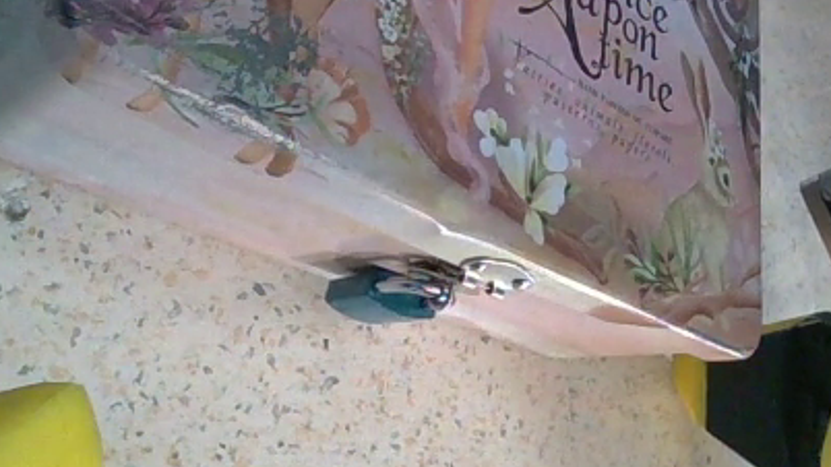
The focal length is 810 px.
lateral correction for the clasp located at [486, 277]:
Right by 0.3 inches.
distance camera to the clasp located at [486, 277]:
8.2 inches.
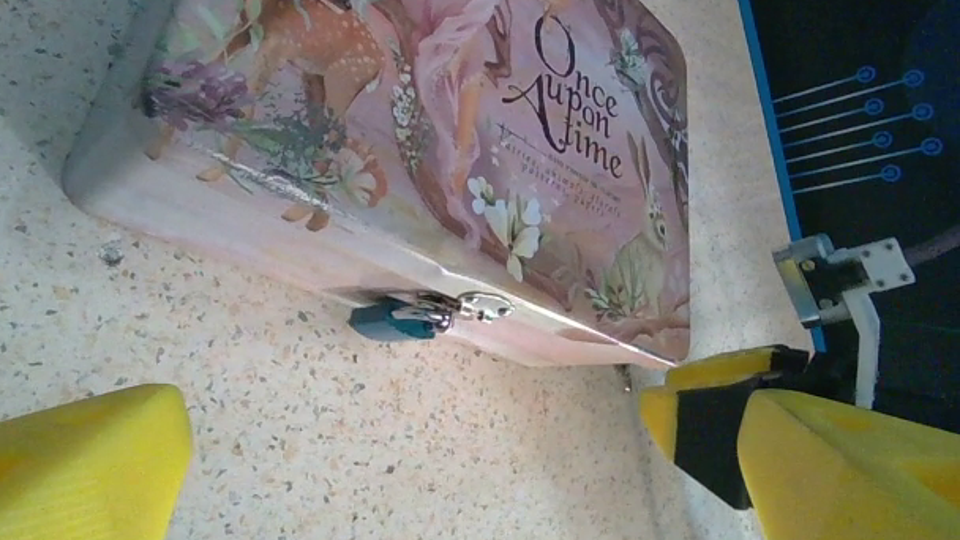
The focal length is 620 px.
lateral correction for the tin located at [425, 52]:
Left by 0.5 inches.
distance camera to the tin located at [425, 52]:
7.7 inches.
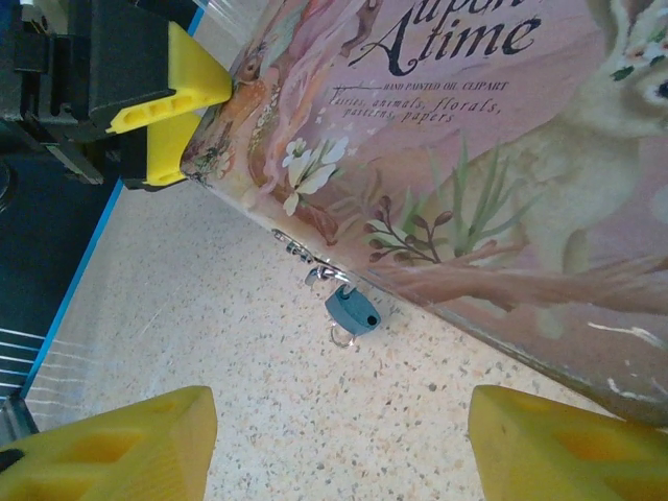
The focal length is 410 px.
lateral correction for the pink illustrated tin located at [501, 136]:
Right by 1.5 inches.
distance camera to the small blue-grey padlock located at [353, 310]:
7.7 inches.
